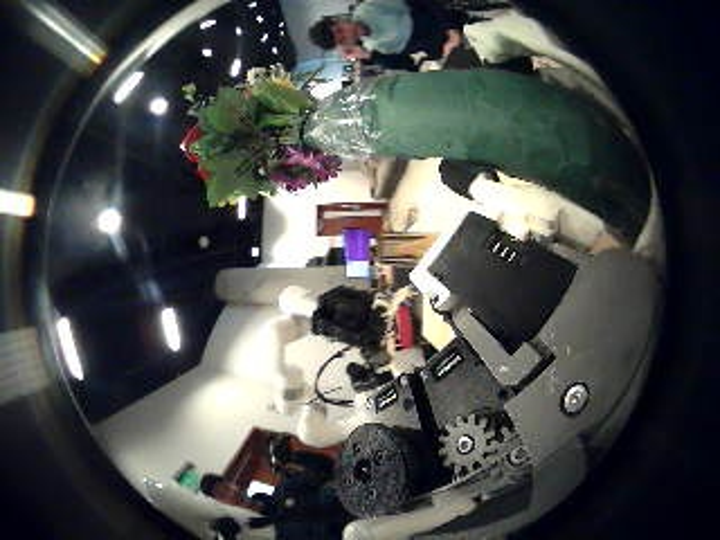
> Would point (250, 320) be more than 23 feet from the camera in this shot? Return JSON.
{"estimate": false}
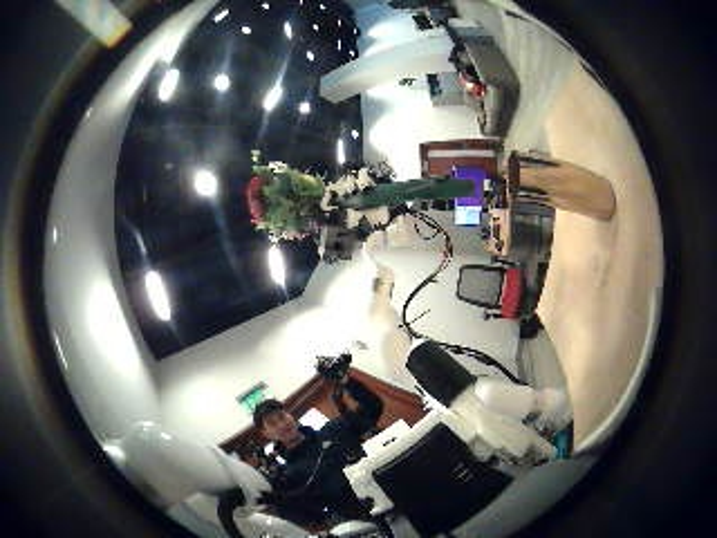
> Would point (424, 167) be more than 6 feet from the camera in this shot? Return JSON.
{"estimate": true}
